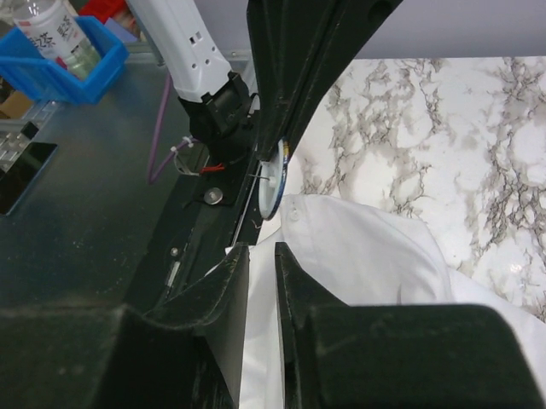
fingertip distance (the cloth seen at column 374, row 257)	19.7 cm
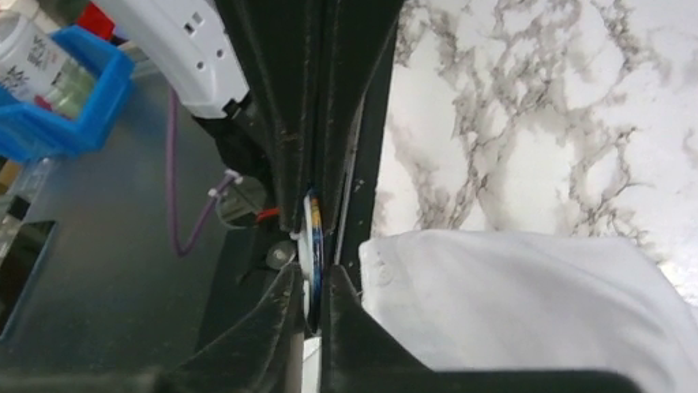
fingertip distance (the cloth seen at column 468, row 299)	14.2 cm
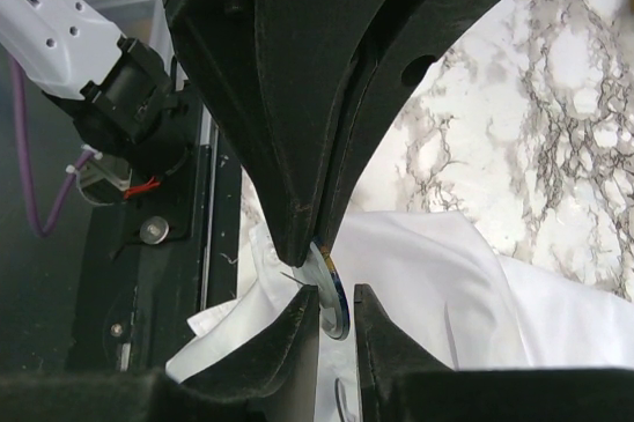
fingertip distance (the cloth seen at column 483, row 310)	16.3 cm
